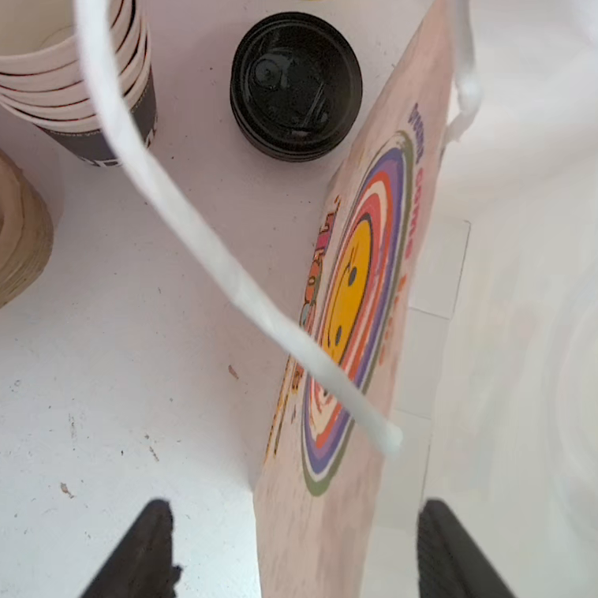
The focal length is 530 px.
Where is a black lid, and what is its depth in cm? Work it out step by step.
Position in the image: (294, 83)
Opposite edges: (230, 86), (361, 86)
Apparent size = 361 - 230 = 131 px
Actual size ≈ 8.9 cm
Distance = focal length · actual size / apparent size = 530 · 8.9 / 131 = 36.0 cm
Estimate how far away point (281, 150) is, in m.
0.359
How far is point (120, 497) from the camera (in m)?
0.335
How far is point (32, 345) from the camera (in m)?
0.346
